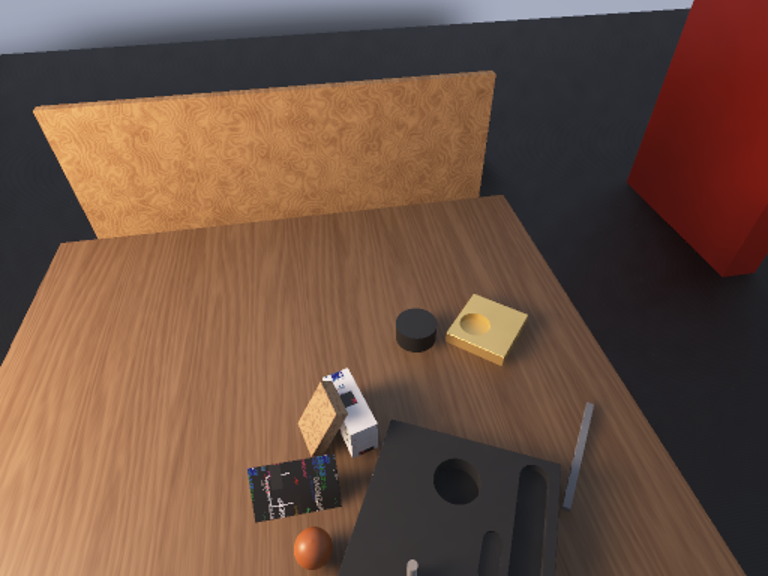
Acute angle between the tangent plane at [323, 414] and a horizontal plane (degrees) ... 60
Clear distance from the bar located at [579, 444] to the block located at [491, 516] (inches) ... 0.4
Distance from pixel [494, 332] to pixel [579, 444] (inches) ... 7.4
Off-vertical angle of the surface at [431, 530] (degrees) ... 90
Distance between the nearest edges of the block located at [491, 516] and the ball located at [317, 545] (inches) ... 0.6
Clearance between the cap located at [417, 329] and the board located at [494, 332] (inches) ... 0.6
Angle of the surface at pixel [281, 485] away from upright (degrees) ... 38
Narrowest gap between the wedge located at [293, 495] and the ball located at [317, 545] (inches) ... 1.2
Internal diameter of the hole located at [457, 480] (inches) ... 2.1
